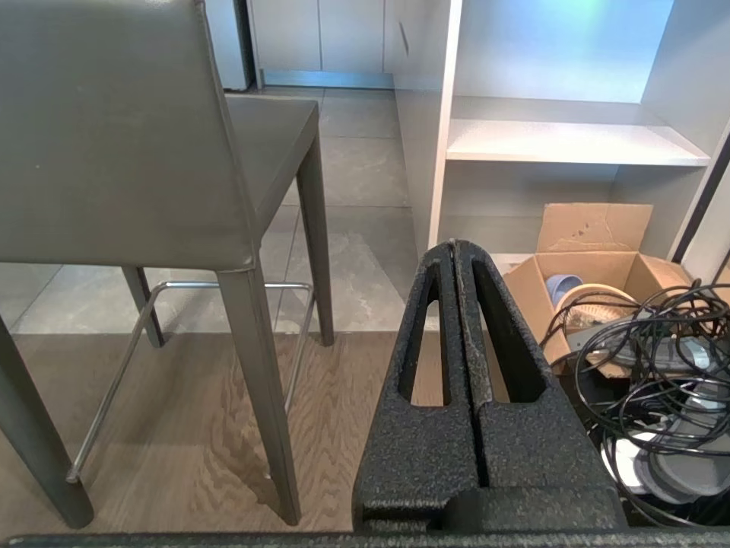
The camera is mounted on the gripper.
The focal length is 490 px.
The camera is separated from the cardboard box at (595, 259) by one thousand seventy millimetres.
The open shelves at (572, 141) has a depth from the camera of nine hundred eighty-four millimetres.
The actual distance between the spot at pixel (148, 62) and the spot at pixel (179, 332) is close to nine hundred one millimetres.
